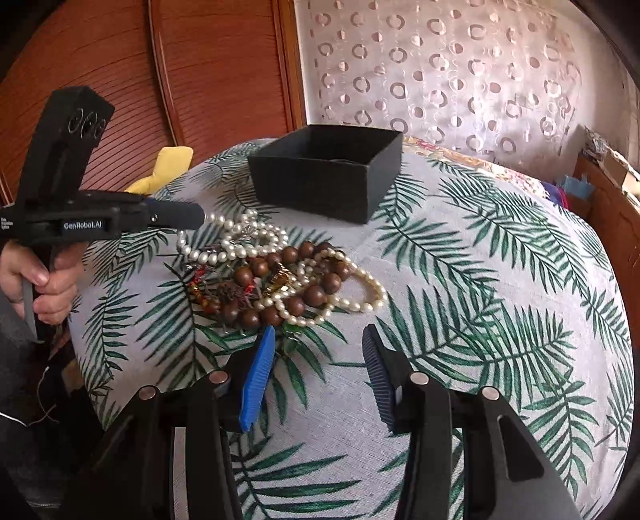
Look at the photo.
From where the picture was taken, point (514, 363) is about 4.3 in away.
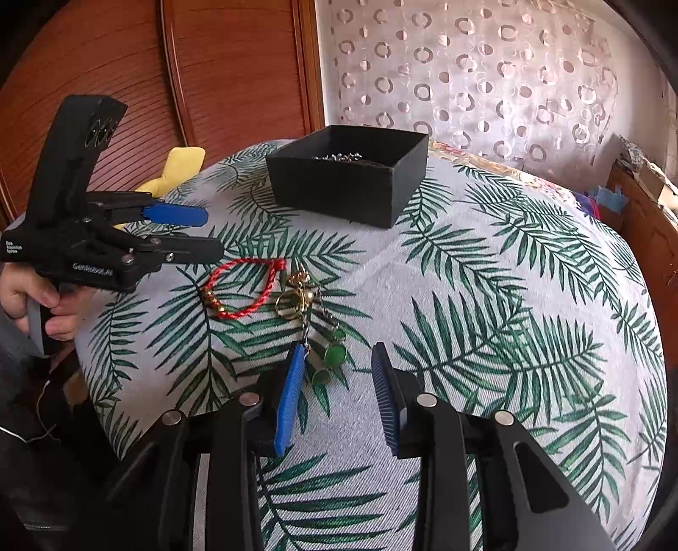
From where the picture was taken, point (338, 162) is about 7.4 in away.
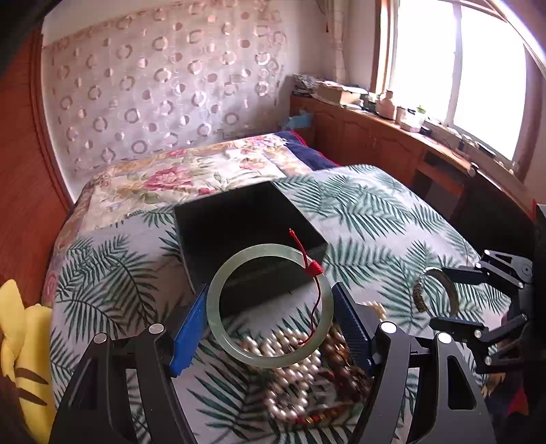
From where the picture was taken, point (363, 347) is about 2.7 in away.
